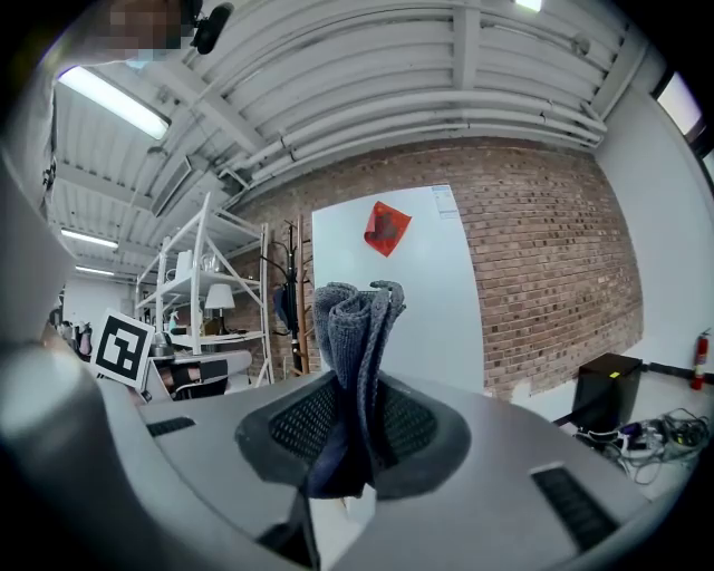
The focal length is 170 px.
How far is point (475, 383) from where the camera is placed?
0.408 m

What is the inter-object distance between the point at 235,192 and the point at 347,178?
128.8 cm

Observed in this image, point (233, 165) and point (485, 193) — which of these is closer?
point (485, 193)

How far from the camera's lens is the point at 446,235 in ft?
1.569

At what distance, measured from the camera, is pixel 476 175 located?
1.003 meters

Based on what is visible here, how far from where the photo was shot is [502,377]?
828mm

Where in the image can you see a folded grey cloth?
(358, 317)

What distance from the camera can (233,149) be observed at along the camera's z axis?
1.253 m

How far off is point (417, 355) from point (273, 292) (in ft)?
4.253

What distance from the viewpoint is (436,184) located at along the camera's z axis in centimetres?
109.1

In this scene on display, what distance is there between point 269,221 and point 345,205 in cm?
129.8

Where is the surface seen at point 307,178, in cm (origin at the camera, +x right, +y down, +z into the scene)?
(-46.4, -107.2, 144.2)

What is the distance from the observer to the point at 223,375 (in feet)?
0.526

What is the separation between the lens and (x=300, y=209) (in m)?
1.413

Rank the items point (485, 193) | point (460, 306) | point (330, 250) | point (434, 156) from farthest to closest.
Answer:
point (434, 156) → point (485, 193) → point (330, 250) → point (460, 306)

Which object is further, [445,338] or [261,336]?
[261,336]

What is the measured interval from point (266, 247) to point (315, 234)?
1.014 metres

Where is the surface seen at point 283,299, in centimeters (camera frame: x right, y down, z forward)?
(-44.8, 6.6, 101.7)
